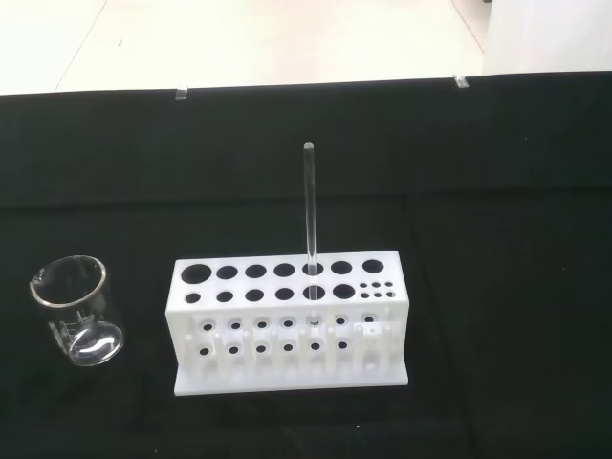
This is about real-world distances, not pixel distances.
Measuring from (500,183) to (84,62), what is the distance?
2.158 m

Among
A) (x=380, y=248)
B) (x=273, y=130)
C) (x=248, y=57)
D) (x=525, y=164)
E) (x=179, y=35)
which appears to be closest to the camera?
(x=380, y=248)

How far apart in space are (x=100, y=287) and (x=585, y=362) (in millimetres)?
486

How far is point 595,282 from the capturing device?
682 millimetres

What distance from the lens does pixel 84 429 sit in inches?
21.68

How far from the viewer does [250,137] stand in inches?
36.73

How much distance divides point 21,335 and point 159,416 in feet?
0.643

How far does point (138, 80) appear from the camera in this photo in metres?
2.365

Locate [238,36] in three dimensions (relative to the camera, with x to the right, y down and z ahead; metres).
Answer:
(-0.319, -0.879, 2.663)

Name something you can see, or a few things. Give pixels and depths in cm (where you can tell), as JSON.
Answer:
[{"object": "glass rod", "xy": [309, 205]}, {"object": "white test tube rack", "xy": [287, 324], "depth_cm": 56.1}]

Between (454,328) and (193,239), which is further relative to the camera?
(193,239)

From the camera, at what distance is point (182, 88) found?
41.72 inches

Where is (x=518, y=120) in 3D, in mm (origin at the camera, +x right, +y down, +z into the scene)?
(341, -180, 957)

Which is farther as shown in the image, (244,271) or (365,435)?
(244,271)

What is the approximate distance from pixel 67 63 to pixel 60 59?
58mm

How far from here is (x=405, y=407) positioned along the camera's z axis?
0.560m

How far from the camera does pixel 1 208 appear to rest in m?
0.803

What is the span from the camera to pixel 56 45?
2.627 m
